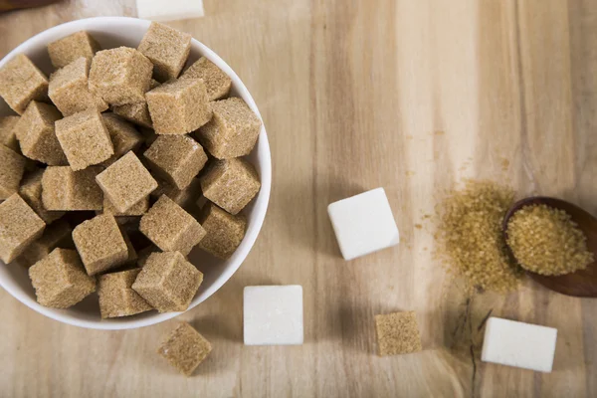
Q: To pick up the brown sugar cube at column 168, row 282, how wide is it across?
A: 15 millimetres
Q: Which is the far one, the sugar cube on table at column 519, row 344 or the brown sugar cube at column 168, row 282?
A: the sugar cube on table
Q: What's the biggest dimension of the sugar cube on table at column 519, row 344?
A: 20 millimetres
